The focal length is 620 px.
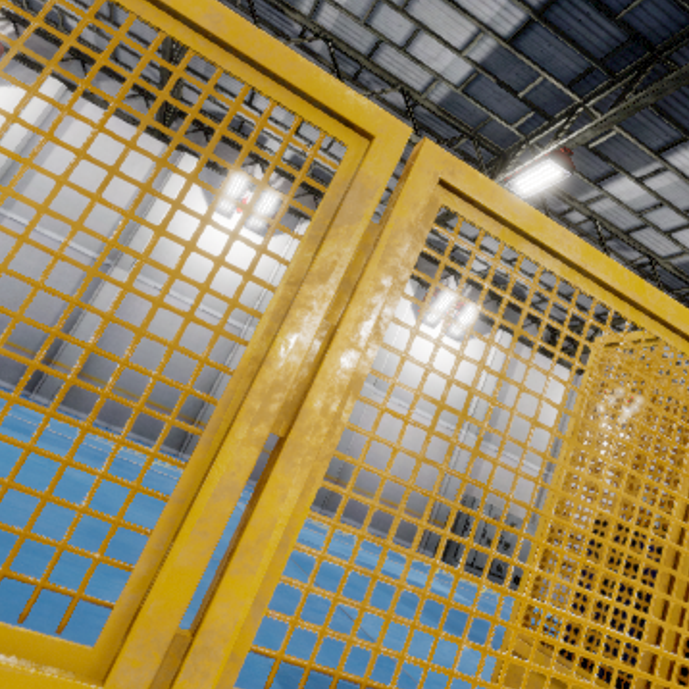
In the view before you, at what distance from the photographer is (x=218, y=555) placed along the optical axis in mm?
5567

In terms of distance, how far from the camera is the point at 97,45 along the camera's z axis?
1765cm

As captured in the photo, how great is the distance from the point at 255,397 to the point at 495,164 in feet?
46.0

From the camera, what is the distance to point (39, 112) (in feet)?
58.7

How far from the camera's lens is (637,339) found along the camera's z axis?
327 centimetres

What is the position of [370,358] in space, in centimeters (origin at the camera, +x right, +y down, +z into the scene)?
(5, 2, 108)

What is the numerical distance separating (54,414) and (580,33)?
11.2 metres

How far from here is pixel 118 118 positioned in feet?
61.4

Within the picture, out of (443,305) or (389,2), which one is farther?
(443,305)

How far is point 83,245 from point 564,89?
1361 cm

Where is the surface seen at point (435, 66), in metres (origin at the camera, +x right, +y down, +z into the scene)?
(1.91, -5.78, 12.12)

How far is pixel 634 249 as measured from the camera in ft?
48.8

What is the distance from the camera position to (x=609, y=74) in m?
10.1

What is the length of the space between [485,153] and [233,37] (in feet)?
46.7

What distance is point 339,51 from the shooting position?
42.0 ft

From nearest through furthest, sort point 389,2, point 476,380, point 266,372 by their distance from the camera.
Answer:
point 266,372
point 476,380
point 389,2

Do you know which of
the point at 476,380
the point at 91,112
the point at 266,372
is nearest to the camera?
the point at 266,372

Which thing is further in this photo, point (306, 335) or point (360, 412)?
point (360, 412)

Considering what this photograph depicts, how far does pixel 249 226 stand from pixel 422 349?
22.9 feet

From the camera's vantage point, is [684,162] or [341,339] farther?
[684,162]

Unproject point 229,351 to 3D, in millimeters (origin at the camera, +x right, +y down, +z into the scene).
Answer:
(-3268, 86, 19165)

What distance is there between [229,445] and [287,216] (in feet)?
64.2

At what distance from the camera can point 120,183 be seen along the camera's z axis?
18.6m
